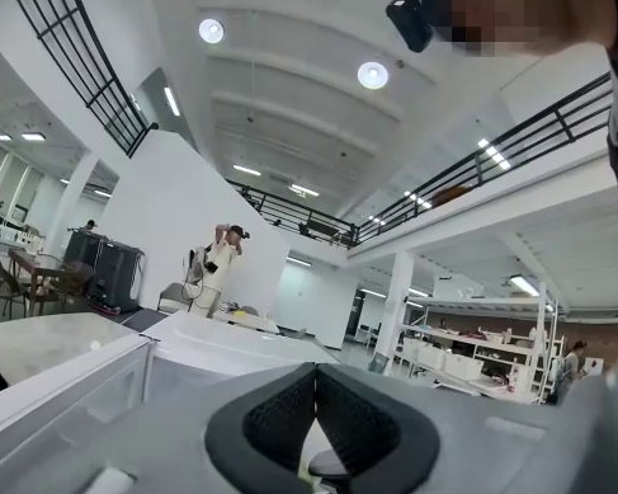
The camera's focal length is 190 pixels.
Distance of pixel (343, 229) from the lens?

Approx. 5.35 m.

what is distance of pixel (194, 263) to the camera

Approx. 1.83 m.

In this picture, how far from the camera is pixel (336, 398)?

Approx. 0.08 m.

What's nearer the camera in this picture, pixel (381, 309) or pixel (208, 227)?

Pixel (208, 227).

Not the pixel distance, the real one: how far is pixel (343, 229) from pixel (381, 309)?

Approx. 2.58 m.

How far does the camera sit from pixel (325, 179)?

Approx. 6.27 m.

